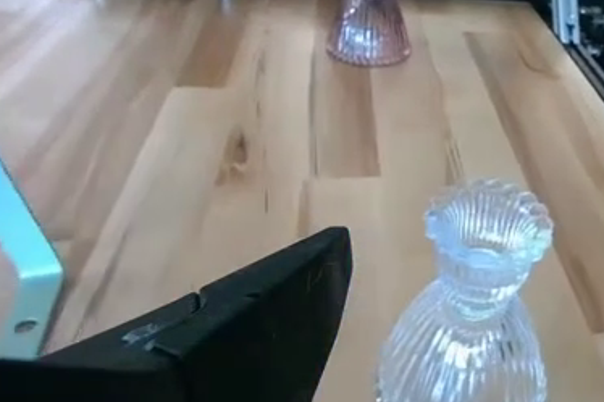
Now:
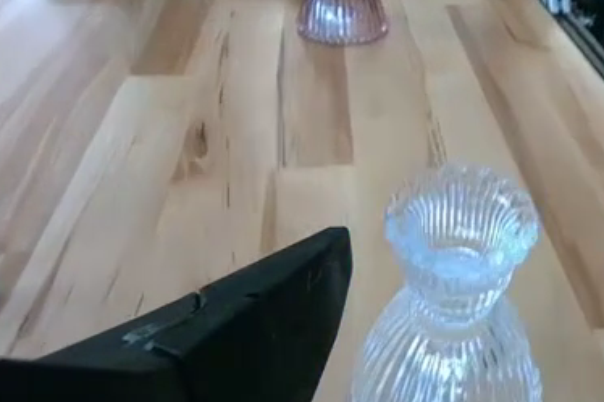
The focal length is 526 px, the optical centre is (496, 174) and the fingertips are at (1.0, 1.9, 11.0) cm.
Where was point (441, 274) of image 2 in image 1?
[473, 265]
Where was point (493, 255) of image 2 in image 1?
[514, 254]
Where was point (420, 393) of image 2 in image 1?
[443, 377]
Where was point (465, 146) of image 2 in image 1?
[481, 164]
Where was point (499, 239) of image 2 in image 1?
[519, 242]
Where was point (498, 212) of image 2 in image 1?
[518, 219]
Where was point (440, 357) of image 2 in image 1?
[462, 345]
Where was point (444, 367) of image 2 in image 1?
[466, 354]
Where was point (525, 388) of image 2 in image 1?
[534, 379]
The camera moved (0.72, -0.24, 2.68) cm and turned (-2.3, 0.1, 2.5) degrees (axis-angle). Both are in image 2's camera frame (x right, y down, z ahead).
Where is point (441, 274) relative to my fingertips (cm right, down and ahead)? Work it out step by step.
In image 1: (473, 265)
Lens distortion: small
Corrected for the turn = (473, 265) rotated by (2.3, -0.1, -2.5) degrees = (476, 244)
Disparity in x = 476 - 441 = 35 px
Pixels from centre = 476 - 496 = -20 px
Depth = (focal length × move right - pixels from centre × move ahead) / disparity = (526 × 0.72 - (-20) × 2.68) / 35 = (378.72 - (-53.6)) / 35 = 432.32 / 35 = 12.4 cm
Right of the camera = (x - centre x) × depth / focal length = (441 - 496) × 12.4 / 526 = -1.3 cm
Down from the camera = (y - centre y) × depth / focal length = (274 - 174) × 12.4 / 526 = 2.4 cm
From the fingertips = (right, down, depth) - fingertips = (-1.3, 2.4, 12.4) - (1.0, 1.9, 11.0) = (-2.3, 0.5, 1.4) cm
Between the fingers? maybe
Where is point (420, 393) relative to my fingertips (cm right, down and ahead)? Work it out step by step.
In image 1: (443, 377)
Lens distortion: small
Corrected for the turn = (443, 377) rotated by (2.3, -0.1, -2.5) degrees = (451, 355)
Disparity in y = 355 - 393 = -38 px
Pixels from centre = 355 - 174 = 181 px
Depth = (focal length × move down - pixels from centre × move ahead) / disparity = (526 × (-0.24) - 181 × 2.68) / (-38) = (-126.24 - 485.08) / (-38) = -611.32 / (-38) = 16.1 cm
Right of the camera = (x - centre x) × depth / focal length = (420 - 496) × 16.1 / 526 = -2.3 cm
Down from the camera = (y - centre y) × depth / focal length = (393 - 174) × 16.1 / 526 = 6.7 cm
From the fingertips = (right, down, depth) - fingertips = (-2.3, 6.7, 16.1) - (1.0, 1.9, 11.0) = (-3.3, 4.8, 5.1) cm
Between the fingers? no
